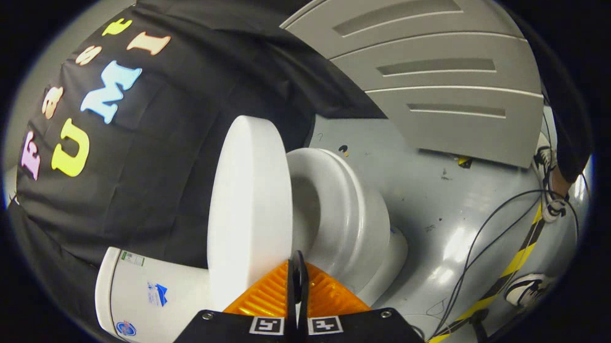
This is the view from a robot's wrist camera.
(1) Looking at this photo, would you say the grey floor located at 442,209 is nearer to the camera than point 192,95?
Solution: yes
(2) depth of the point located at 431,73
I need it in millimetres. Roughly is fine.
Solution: 211 mm
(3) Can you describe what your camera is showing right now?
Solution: My orange gripper fingers are in front of a white toilet-shaped object, with a black cloth bearing colourful letters on the left, a light grey panelled object at the upper right, and a grey floor with cables and yellow-and-black striped tape.
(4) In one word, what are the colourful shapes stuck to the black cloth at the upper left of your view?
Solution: Letters
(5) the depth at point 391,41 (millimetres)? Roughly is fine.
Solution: 189 mm
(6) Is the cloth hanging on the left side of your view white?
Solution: No, it's black.
